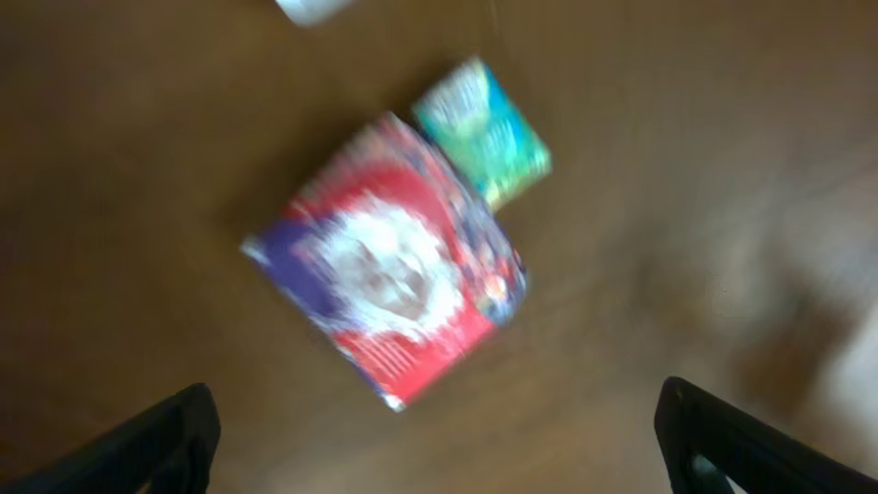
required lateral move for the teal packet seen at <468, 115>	Right
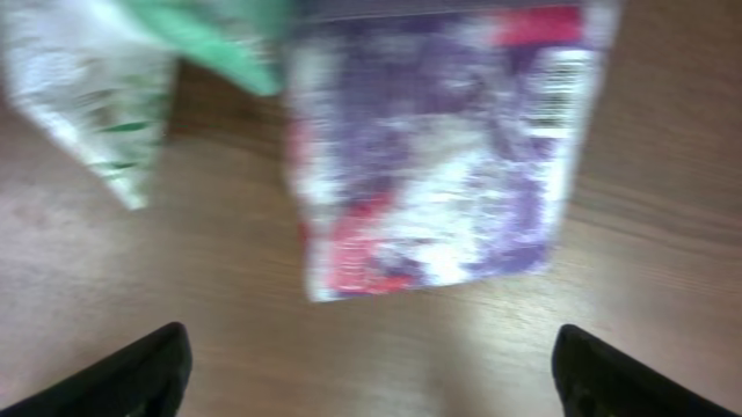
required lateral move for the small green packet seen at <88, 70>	Left
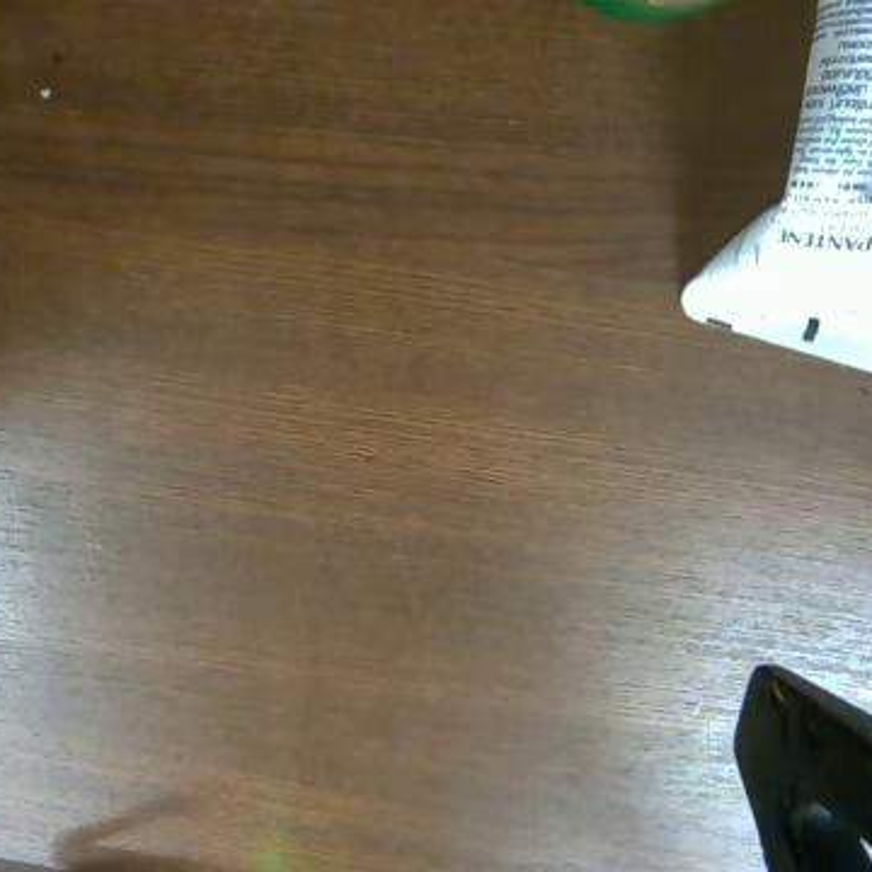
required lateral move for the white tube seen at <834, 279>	Right
